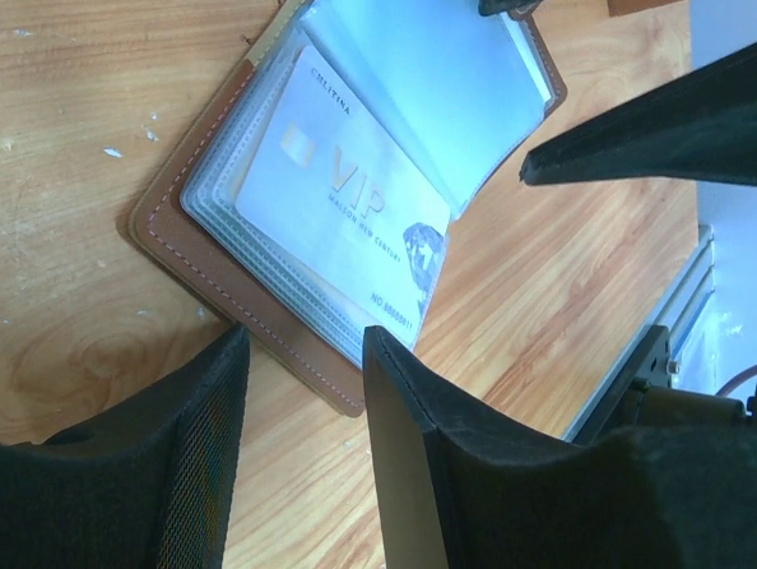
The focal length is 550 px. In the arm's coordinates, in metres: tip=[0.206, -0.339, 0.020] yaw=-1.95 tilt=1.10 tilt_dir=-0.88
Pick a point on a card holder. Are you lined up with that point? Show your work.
Card holder: pixel (240, 285)
Spot straight below the gripper: (276, 333)
Gap right in the image: about -0.013 m
Gap up in the image: about 0.014 m
Image right, in the arm's axes = (cos(yaw), sin(yaw)) = (cos(-1.95), sin(-1.95)) = (-0.370, -0.929)
Image up, in the arm's axes = (-sin(yaw), cos(yaw)) = (0.929, -0.370)
Move = gap right * image right + gap up * image up = -0.013 * (-0.370, -0.929) + 0.014 * (0.929, -0.370) = (0.018, 0.007) m
New position = tip + move = (0.206, -0.339) + (0.018, 0.007) = (0.224, -0.332) m
Length of the move = sqrt(0.018^2 + 0.007^2) = 0.019 m
Lined up (within 0.02 m)? 0.019 < 0.02, so yes
